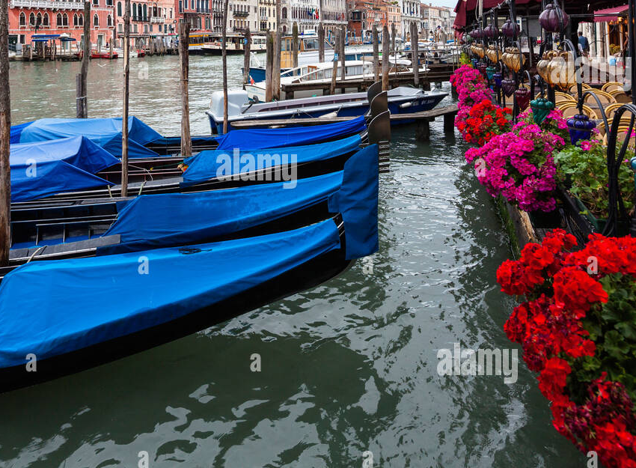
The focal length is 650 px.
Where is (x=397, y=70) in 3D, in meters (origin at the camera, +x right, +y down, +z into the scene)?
(2.77, -5.72, 22.76)

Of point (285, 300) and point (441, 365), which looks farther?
point (285, 300)

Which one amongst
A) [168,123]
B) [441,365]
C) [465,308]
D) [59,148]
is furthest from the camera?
[168,123]

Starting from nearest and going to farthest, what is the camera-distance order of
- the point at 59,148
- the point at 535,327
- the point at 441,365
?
the point at 535,327 < the point at 441,365 < the point at 59,148

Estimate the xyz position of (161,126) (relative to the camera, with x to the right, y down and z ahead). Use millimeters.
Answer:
(-3854, -2633, 15526)

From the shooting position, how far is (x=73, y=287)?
3.49m

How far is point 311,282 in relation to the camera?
4257 mm

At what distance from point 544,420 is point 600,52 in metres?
23.0

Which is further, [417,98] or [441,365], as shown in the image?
[417,98]

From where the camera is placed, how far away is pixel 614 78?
12.5 meters

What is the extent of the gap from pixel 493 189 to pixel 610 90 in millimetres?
5632

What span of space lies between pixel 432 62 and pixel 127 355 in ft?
94.9

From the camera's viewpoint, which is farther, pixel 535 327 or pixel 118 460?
pixel 118 460

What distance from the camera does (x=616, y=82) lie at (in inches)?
370

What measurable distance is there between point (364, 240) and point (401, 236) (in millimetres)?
2529

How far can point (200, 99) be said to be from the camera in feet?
75.1

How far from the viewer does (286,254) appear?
4073 mm

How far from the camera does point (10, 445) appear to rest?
334 cm

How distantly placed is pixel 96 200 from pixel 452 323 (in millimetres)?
3526

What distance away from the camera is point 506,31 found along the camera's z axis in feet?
22.7

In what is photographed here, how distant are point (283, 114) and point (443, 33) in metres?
68.5

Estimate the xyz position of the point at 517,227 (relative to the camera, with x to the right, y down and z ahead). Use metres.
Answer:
(1.63, -0.06, 5.52)

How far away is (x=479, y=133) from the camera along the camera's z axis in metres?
5.47
